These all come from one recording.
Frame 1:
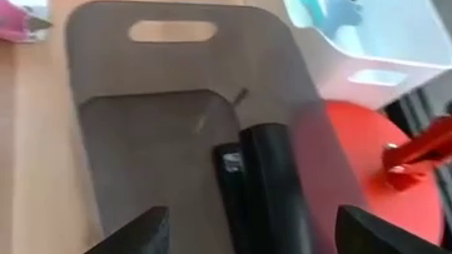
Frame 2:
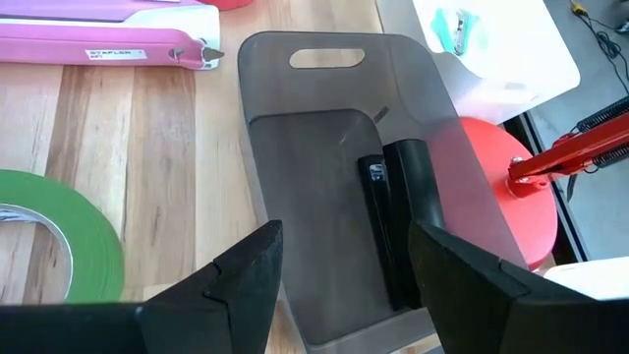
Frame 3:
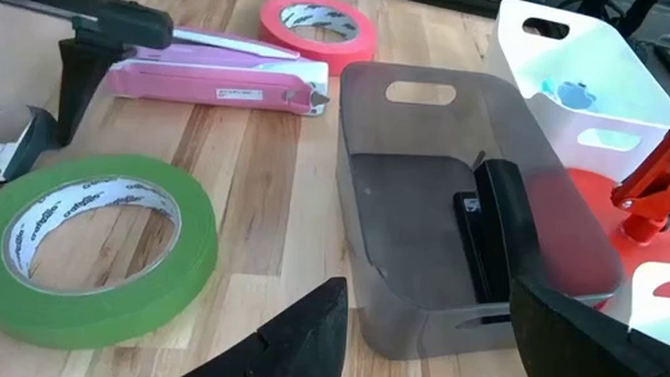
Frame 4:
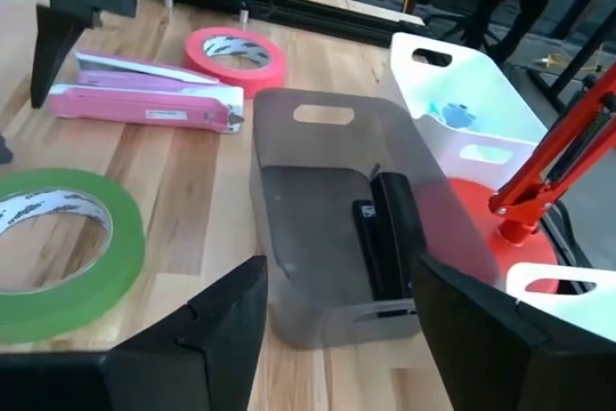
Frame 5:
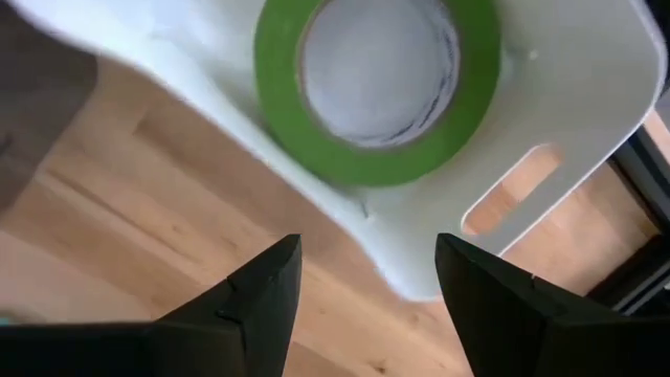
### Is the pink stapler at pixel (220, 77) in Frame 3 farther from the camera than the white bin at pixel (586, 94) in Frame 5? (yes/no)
yes

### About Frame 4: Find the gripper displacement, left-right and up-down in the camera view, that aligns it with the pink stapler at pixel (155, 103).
left 15.5 cm / up 2.5 cm

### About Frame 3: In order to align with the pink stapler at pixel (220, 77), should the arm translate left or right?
left

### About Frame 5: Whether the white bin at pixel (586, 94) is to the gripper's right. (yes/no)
yes

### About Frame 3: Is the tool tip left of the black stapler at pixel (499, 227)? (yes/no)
yes

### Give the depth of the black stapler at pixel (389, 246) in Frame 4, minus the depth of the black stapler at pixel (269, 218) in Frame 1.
4.3 cm

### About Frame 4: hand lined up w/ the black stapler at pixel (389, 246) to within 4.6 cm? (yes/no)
no

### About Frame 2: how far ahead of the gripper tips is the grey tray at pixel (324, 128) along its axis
around 17.6 cm

